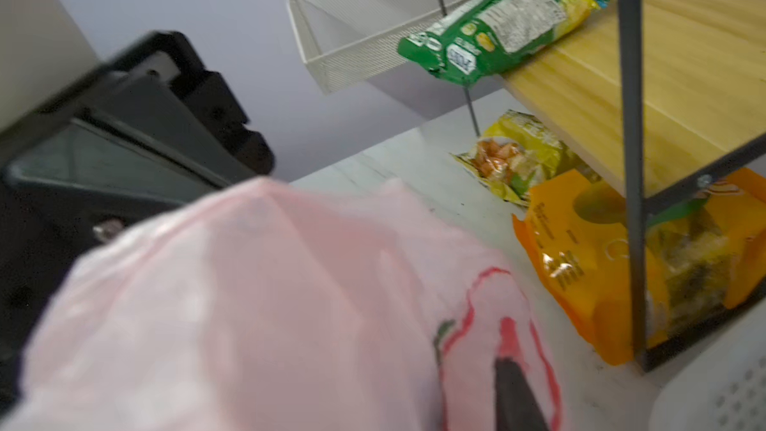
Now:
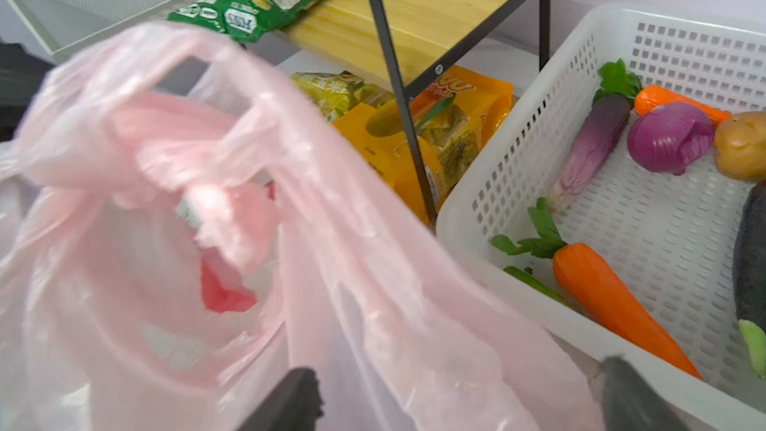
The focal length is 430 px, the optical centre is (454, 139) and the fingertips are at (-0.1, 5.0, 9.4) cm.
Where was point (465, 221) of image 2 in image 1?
[698, 426]
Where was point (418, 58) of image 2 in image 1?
[671, 155]
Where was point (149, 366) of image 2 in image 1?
out of view
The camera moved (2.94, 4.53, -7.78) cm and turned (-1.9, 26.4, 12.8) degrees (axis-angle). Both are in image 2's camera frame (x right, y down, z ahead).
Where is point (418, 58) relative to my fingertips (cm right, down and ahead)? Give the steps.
In image 1: (671, 155)
Lens distortion: small, but non-square pixels can throw off triangulation
Estimated depth: about 33.6 cm
Right of the camera: about -2.8 cm
Down from the camera: about -5.9 cm
Offset = (right, down, depth) - fingertips = (-2.8, -5.9, 33.6) - (-0.1, 5.0, 9.4) = (-2.7, -10.9, 24.2) cm
If I closed now, would that point be between the fingertips? no
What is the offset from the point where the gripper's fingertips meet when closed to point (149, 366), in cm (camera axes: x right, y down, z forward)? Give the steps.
In image 1: out of view, so can't triangulate
Estimated depth: about 15.4 cm
Right of the camera: about -10.9 cm
Down from the camera: about 7.6 cm
Offset = (right, down, depth) - fingertips = (-10.9, 7.6, 15.4) - (-0.1, 5.0, 9.4) = (-10.8, 2.6, 6.0) cm
If I closed now, would that point be between the fingertips? no
